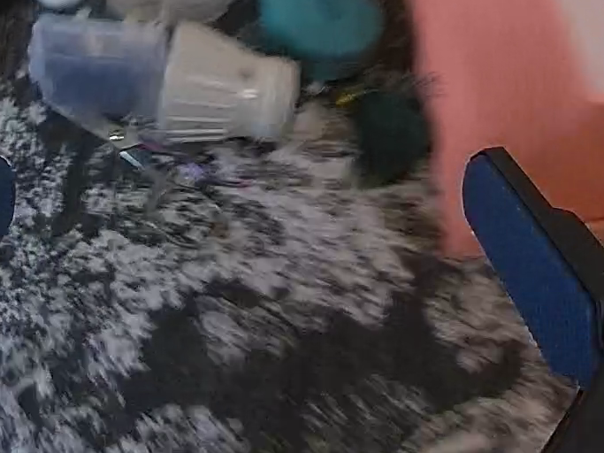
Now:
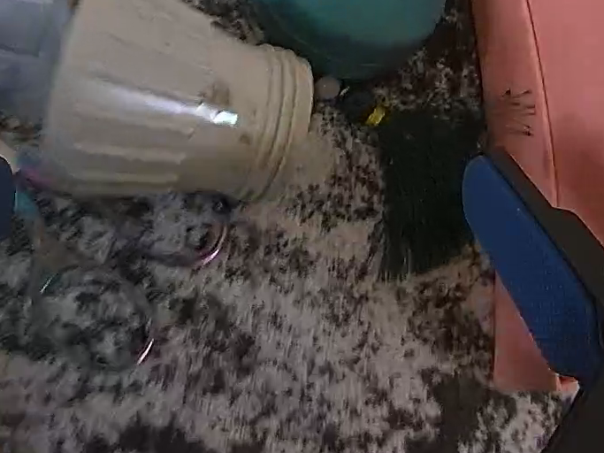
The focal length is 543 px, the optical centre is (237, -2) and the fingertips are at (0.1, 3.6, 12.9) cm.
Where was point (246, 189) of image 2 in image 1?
[269, 131]
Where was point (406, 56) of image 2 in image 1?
[365, 66]
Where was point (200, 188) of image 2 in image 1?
[243, 131]
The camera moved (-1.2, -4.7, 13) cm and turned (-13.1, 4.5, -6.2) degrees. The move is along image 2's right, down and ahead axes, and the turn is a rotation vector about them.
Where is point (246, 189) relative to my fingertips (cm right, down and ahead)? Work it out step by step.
Match in image 1: (269, 131)
Lens distortion: small
With the camera's turn undone = (269, 131) rotated by (13.1, -4.5, 6.2) degrees = (218, 5)
Shift in y = 5 - 189 = -184 px
Pixels from centre = 5 - (-2) = 7 px
Depth = (focal length * move down - pixels from centre * move ahead) / shift = (543 * (-4.7) - 7 * 13) / (-184) = (-2552.1 - 91) / (-184) = -2643.1 / (-184) = 14.4 cm
Right of the camera ≈ 0.2 cm
Down from the camera ≈ 5.3 cm
Offset = (right, down, depth) - fingertips = (0.2, 5.3, 14.4) - (0.1, 3.6, 12.9) = (0.1, 1.7, 1.5) cm
Between the fingers? no
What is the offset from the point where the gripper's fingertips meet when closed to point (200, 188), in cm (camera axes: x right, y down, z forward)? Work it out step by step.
Match in image 1: (243, 131)
Lens distortion: small
With the camera's turn undone = (243, 131) rotated by (13.1, -4.5, 6.2) degrees = (193, 2)
Shift in y = 2 - 188 = -186 px
Pixels from centre = 2 - (-2) = 4 px
Depth = (focal length * move down - pixels from centre * move ahead) / shift = (543 * (-4.7) - 4 * 13) / (-186) = (-2552.1 - 52) / (-186) = -2604.1 / (-186) = 14.0 cm
Right of the camera ≈ -1.0 cm
Down from the camera ≈ 5.1 cm
Offset = (right, down, depth) - fingertips = (-1.0, 5.1, 14.0) - (0.1, 3.6, 12.9) = (-1.1, 1.5, 1.1) cm
Between the fingers? maybe
